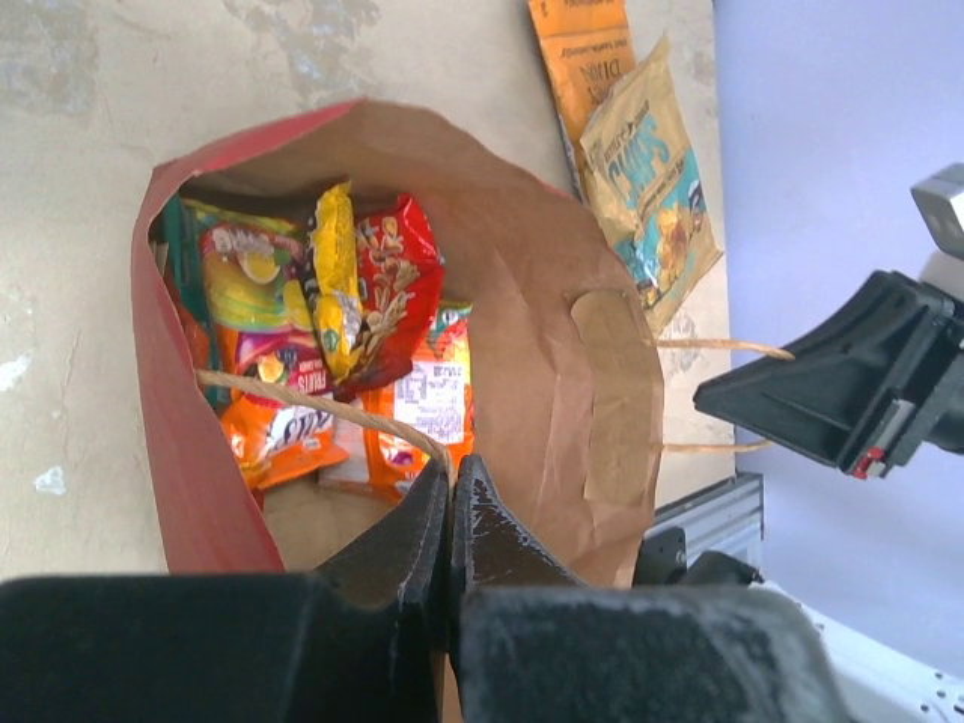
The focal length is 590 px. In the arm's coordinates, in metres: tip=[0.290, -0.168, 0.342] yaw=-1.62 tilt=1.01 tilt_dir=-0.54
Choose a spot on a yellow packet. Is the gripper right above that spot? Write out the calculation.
Yellow packet: pixel (335, 288)
Where the gripper would land: (243, 415)
Gap right in the image ≈ 0.054 m
Gap up in the image ≈ 0.073 m
Image right, in the arm's axes = (cos(yaw), sin(yaw)) = (cos(-1.62), sin(-1.62)) = (-0.049, -0.999)
Image up, in the arm's axes = (-sin(yaw), cos(yaw)) = (0.999, -0.049)
Move = gap right · image right + gap up · image up = 0.054 · (-0.049, -0.999) + 0.073 · (0.999, -0.049) = (0.070, -0.058) m
Target = tip + move = (0.290, -0.168) + (0.070, -0.058) = (0.360, -0.226) m
Distance to move = √(0.070² + (-0.058)²) = 0.091 m
Lined up (within 0.02 m)? 0.091 ≥ 0.02, so no
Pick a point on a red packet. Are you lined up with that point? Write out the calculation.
Red packet: pixel (399, 277)
Where the gripper would land: (243, 415)
Gap right in the image ≈ 0.100 m
Gap up in the image ≈ 0.084 m
Image right, in the arm's axes = (cos(yaw), sin(yaw)) = (cos(-1.62), sin(-1.62)) = (-0.049, -0.999)
Image up, in the arm's axes = (-sin(yaw), cos(yaw)) = (0.999, -0.049)
Move = gap right · image right + gap up · image up = 0.100 · (-0.049, -0.999) + 0.084 · (0.999, -0.049) = (0.079, -0.104) m
Target = tip + move = (0.290, -0.168) + (0.079, -0.104) = (0.369, -0.272) m
Distance to move = √(0.079² + (-0.104)²) = 0.131 m
Lined up (within 0.02 m)? 0.131 ≥ 0.02, so no
